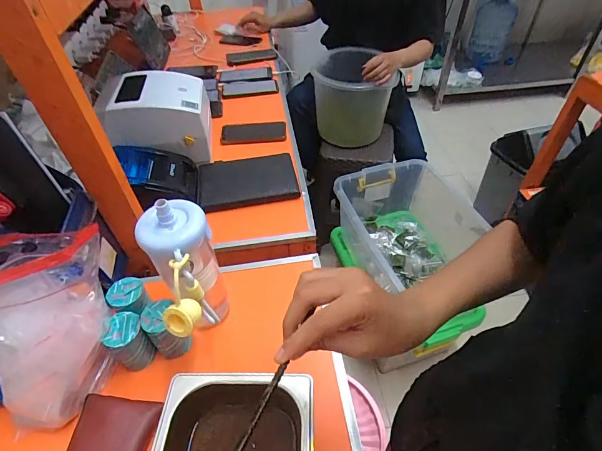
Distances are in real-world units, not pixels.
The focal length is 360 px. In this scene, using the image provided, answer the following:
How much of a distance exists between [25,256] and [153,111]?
398 mm

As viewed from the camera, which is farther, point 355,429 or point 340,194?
point 340,194

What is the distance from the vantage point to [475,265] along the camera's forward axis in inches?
14.29

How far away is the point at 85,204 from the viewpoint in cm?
54.3

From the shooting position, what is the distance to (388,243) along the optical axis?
4.173ft

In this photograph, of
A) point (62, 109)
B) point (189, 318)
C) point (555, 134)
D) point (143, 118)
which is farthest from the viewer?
point (555, 134)

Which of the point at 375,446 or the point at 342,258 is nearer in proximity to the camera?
the point at 375,446

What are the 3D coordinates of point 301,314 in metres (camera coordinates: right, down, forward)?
(0.000, 0.068, 0.272)

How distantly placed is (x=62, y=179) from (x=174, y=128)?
299mm

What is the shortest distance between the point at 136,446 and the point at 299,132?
1.102m

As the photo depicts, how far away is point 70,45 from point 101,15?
0.288 metres

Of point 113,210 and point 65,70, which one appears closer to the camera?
point 65,70

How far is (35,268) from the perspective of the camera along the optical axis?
1.244 feet

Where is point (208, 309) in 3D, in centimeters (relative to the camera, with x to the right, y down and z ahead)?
(-12.1, 11.1, 46.6)

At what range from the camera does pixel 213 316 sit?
1.544 ft

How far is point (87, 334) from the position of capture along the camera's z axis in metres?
0.451

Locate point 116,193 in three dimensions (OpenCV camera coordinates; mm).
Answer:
(-284, -50, 548)

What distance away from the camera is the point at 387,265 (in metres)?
1.223

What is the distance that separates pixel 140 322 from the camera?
0.477 metres

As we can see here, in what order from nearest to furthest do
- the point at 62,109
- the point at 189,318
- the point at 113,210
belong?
the point at 189,318
the point at 62,109
the point at 113,210

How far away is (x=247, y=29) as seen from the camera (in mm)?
1585

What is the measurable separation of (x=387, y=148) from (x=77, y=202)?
1.194 metres

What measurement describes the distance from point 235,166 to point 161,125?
0.572 ft
